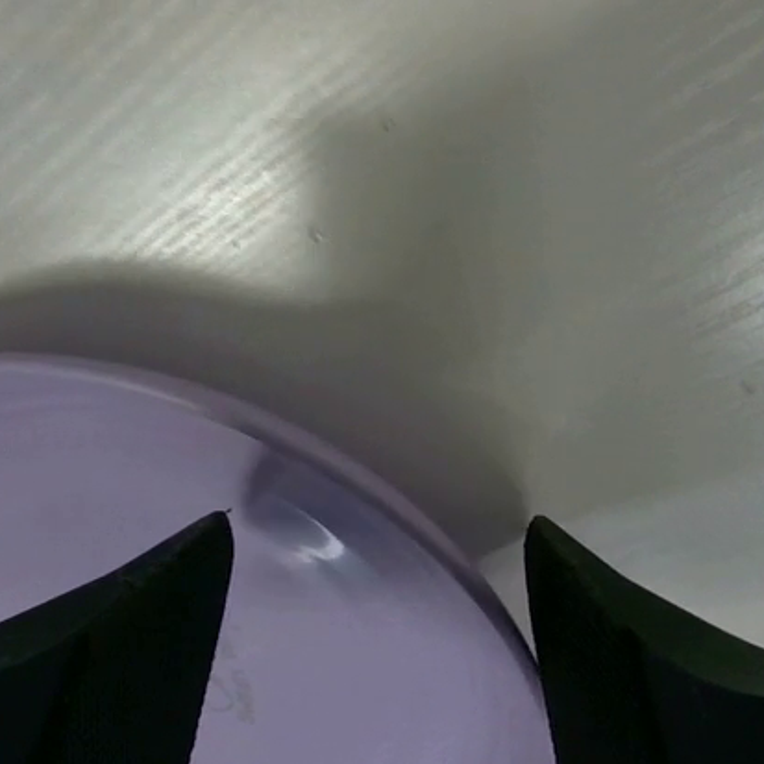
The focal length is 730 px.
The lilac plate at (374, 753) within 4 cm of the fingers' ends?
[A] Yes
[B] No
B
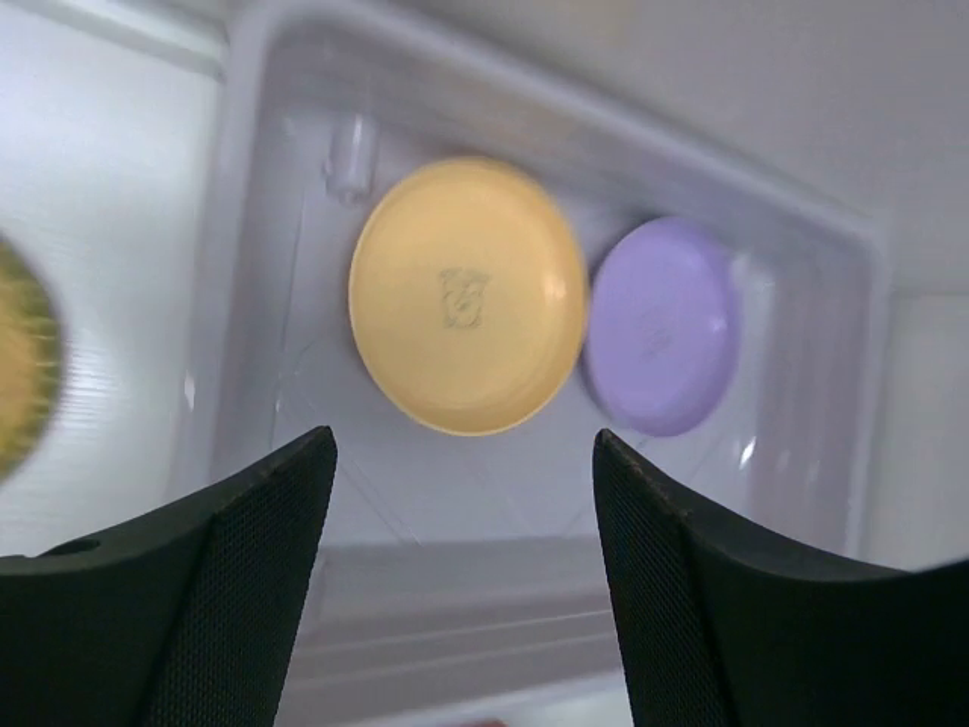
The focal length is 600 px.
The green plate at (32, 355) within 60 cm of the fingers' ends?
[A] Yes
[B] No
A
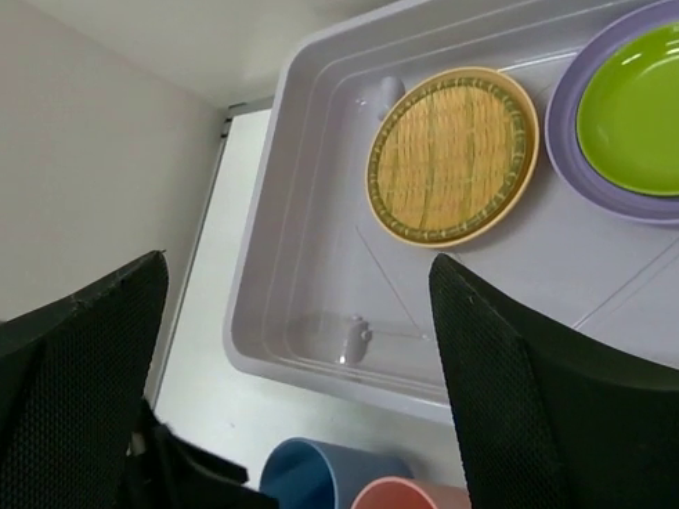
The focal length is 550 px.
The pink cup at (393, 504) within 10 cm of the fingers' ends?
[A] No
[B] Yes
A
